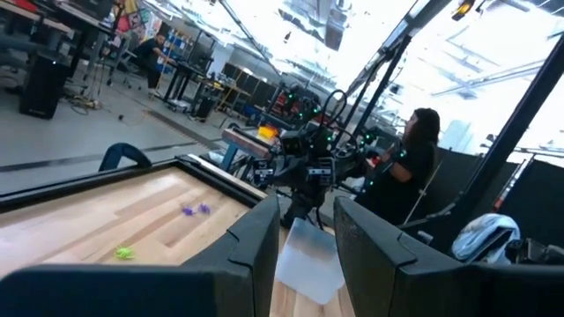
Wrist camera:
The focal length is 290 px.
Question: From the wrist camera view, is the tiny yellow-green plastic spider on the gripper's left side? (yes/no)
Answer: yes

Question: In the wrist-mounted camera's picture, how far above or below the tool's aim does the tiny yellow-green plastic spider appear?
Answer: Measured in the wrist cam image, the tiny yellow-green plastic spider's vertical distance from the end effector's aim line is 20.3 centimeters down.

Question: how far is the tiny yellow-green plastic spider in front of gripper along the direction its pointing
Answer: The forward distance from the fingertips along the tool axis to the tiny yellow-green plastic spider is 23.5 centimeters.

